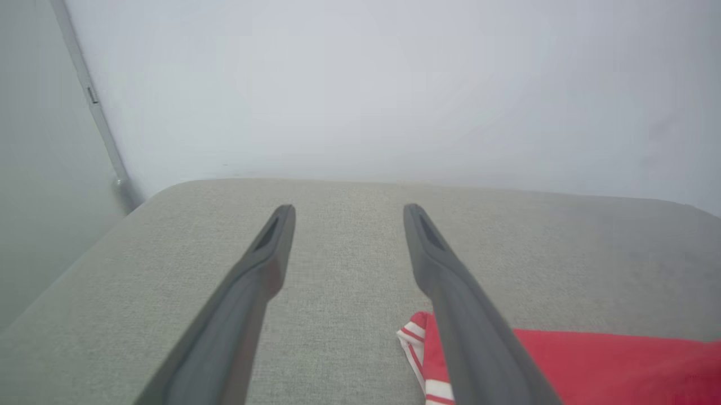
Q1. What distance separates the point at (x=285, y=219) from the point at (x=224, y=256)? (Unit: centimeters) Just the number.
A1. 27.7

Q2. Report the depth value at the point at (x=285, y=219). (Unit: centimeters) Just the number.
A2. 9.4

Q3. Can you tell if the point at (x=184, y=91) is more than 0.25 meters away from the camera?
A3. yes

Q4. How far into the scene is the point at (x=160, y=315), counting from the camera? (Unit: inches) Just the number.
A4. 10.1

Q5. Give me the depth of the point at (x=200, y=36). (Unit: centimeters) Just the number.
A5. 57.3

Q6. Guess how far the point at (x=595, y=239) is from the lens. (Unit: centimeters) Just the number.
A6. 39.1

